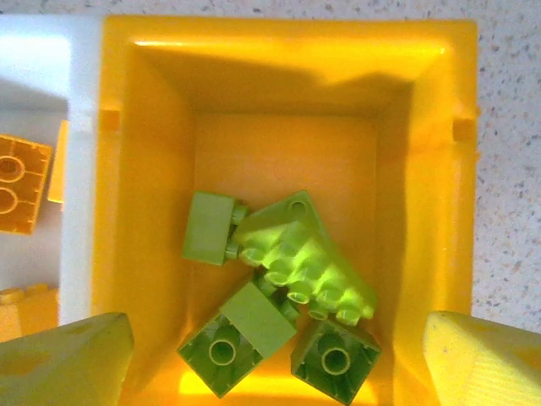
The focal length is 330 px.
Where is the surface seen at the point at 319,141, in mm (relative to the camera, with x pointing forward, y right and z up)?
(177, 25, 35)

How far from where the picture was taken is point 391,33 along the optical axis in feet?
0.33

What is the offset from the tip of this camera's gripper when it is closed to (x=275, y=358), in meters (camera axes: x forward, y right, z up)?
(0.084, 0.001, -0.047)

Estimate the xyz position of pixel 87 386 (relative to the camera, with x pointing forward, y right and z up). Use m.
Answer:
(0.073, -0.041, -0.040)

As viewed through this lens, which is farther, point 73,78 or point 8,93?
point 8,93

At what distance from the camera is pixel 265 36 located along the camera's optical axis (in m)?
0.10

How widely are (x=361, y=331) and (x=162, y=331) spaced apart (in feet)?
0.30

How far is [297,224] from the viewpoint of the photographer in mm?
138

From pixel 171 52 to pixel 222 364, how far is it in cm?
13.5

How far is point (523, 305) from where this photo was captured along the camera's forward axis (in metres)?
0.17

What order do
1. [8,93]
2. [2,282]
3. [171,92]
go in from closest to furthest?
[171,92] < [8,93] < [2,282]

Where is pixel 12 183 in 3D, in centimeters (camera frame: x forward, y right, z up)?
(16.3, -12.9, 1.1)

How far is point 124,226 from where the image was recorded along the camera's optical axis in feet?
0.36

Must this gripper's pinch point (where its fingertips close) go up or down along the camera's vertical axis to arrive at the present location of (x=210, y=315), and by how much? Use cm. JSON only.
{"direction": "down", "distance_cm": 2.1}

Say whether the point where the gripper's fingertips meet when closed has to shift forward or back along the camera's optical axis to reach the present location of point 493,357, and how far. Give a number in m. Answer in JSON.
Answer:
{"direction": "back", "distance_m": 0.028}

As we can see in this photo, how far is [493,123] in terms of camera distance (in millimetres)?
176

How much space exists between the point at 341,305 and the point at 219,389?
72 mm

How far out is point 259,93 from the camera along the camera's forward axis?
0.467ft

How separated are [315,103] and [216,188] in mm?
67

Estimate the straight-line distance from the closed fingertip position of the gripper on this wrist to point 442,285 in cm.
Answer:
5.4

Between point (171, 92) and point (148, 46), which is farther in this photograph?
point (171, 92)

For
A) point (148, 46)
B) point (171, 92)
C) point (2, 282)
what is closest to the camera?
point (148, 46)

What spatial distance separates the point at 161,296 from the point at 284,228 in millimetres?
59

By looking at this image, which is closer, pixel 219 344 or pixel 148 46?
pixel 148 46

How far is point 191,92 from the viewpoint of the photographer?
0.14 m

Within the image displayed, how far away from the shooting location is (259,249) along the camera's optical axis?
139mm
